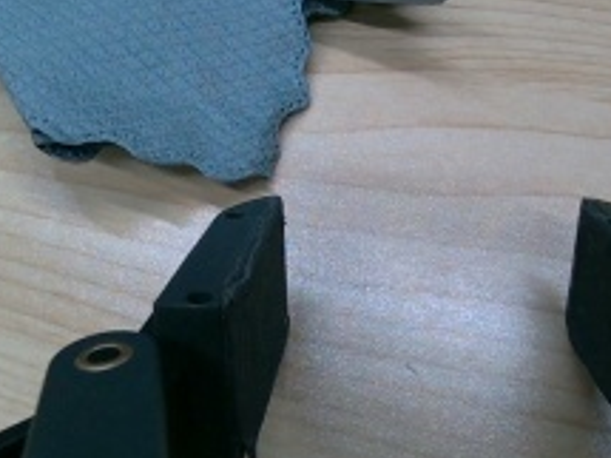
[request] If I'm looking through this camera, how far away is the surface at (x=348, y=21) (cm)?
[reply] 14.4 centimetres.
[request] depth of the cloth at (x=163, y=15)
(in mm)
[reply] 131 millimetres.
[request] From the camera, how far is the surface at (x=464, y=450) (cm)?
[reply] 9.5 centimetres.
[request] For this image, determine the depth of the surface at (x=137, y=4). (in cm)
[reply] 13.1 centimetres.
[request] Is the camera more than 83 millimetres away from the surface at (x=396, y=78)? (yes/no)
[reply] Yes.
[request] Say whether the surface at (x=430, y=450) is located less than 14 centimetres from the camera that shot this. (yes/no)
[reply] Yes.
